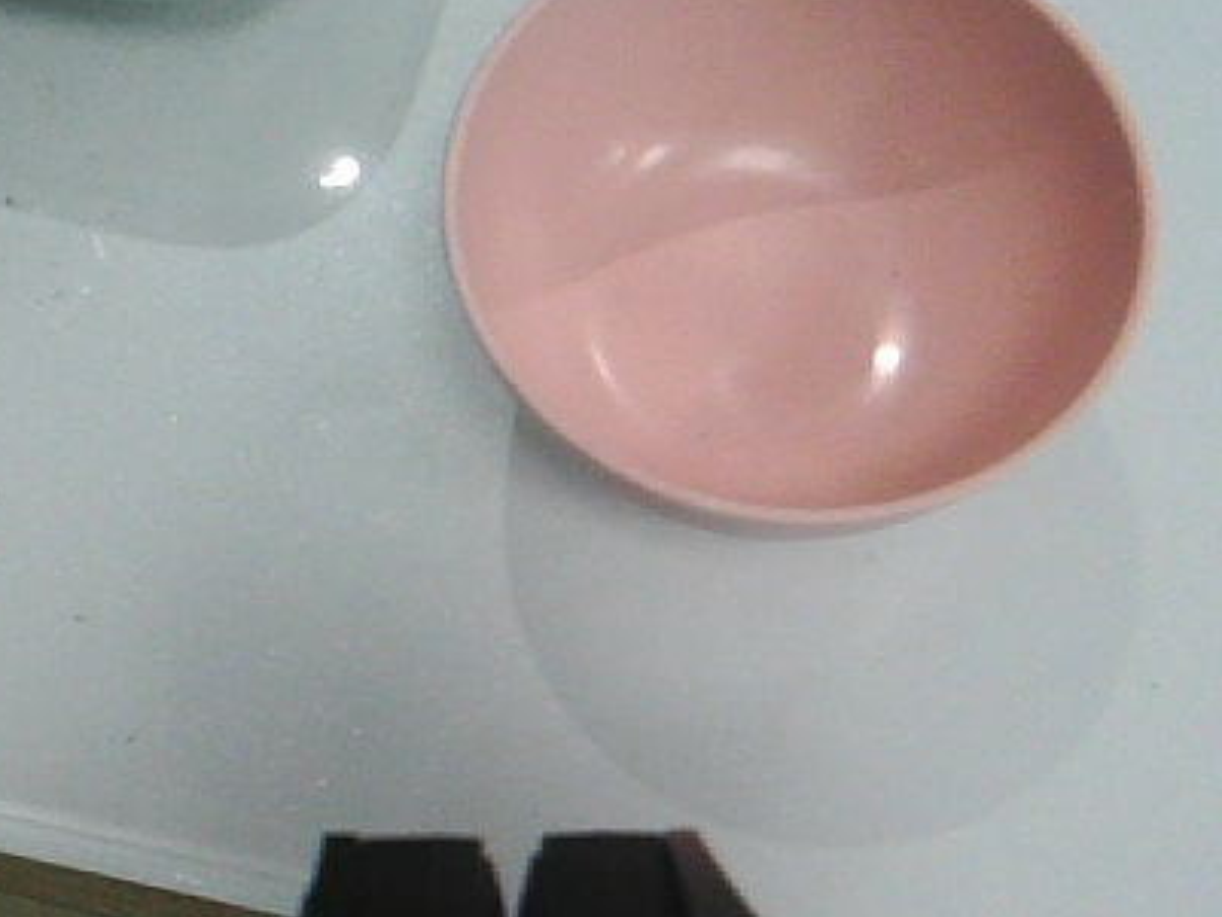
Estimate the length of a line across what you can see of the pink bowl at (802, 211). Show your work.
Physical size ≈ 13.8 cm
Opposite edges: (446, 216), (1147, 216)
Size in the image = 1147 - 446 = 701 px
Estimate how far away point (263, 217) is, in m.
0.357
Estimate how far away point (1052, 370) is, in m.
0.296
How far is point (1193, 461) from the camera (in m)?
0.330
